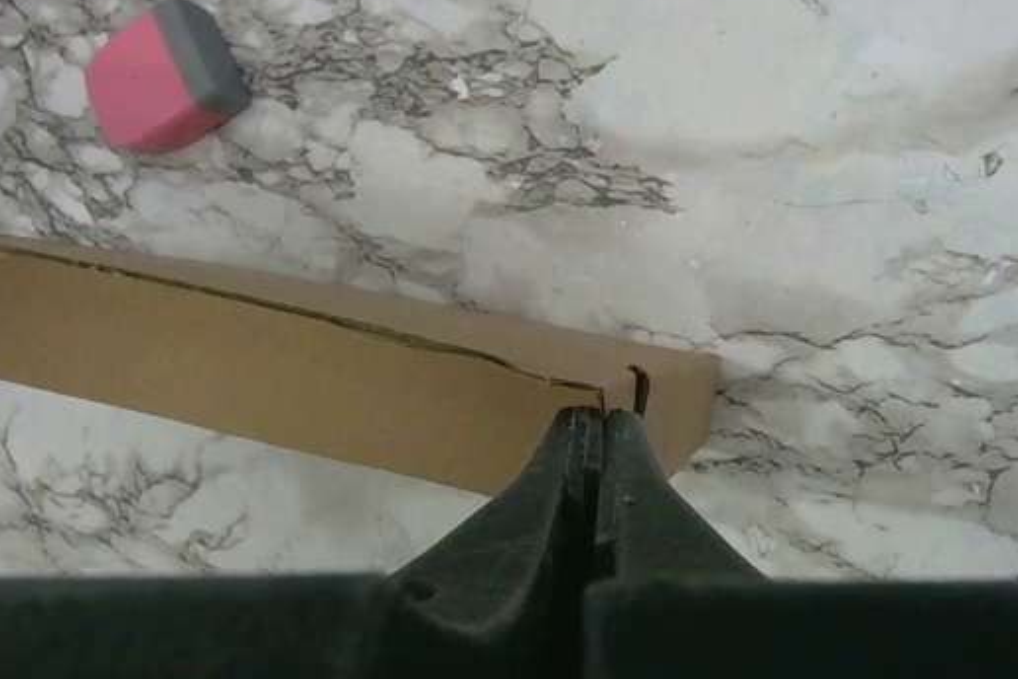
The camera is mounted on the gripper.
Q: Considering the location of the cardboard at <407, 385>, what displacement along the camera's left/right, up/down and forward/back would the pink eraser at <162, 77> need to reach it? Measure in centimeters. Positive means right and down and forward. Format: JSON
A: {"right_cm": 12.8, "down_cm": 10.2, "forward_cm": -14.2}
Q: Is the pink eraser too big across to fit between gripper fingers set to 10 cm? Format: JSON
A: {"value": false}
